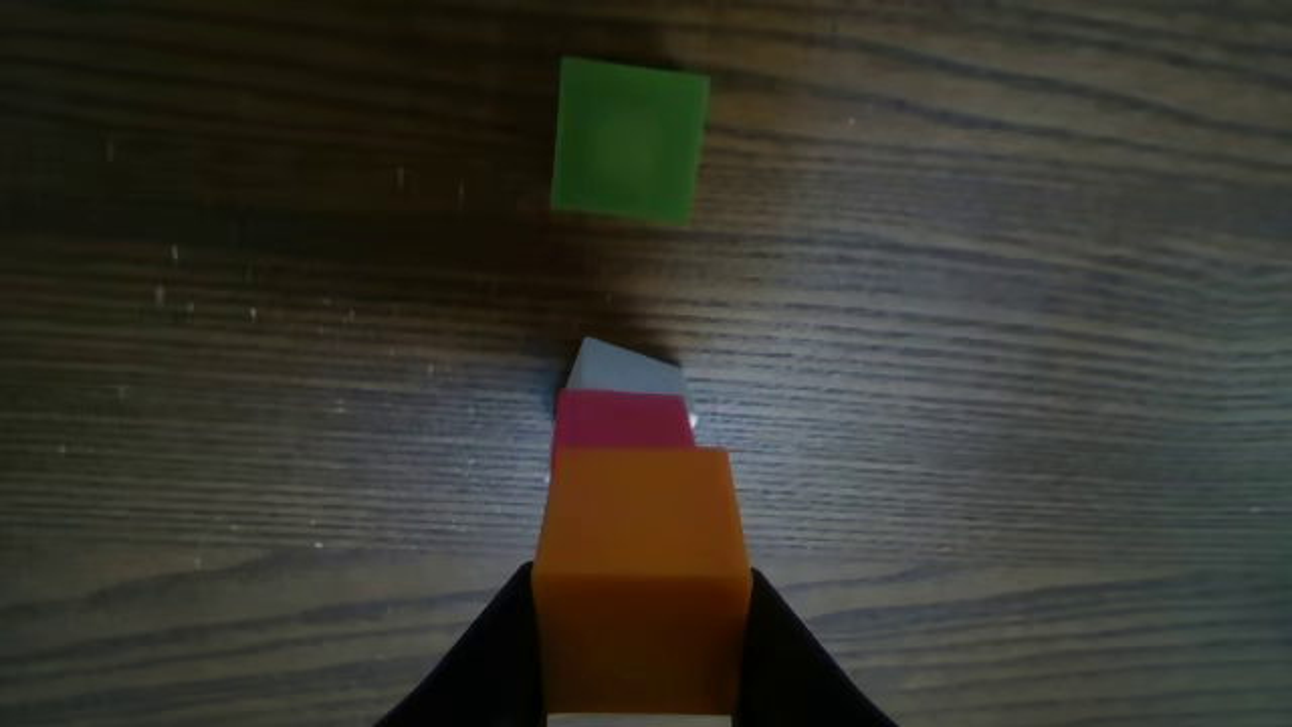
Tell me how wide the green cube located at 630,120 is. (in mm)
~25 mm

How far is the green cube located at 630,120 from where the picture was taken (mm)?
~113 mm

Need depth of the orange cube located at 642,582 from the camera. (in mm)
~80 mm

